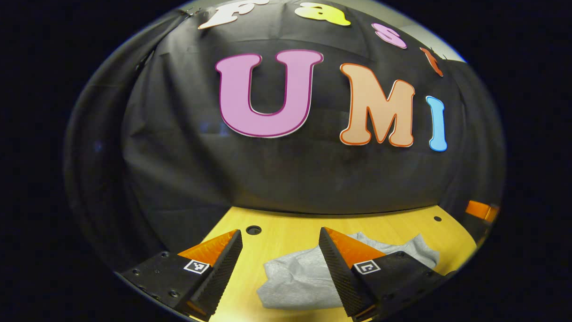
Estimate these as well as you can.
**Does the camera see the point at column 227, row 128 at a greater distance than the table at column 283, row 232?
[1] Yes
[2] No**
[2] No

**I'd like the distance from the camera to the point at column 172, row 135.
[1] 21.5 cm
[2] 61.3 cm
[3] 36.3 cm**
[3] 36.3 cm

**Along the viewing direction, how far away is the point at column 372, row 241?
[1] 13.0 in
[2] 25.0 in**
[1] 13.0 in

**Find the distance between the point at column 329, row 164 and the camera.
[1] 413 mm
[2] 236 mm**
[1] 413 mm

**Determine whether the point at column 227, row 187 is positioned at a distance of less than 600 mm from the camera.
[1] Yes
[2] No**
[1] Yes

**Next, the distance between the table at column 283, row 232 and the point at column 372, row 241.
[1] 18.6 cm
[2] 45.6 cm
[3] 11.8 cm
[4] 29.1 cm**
[4] 29.1 cm

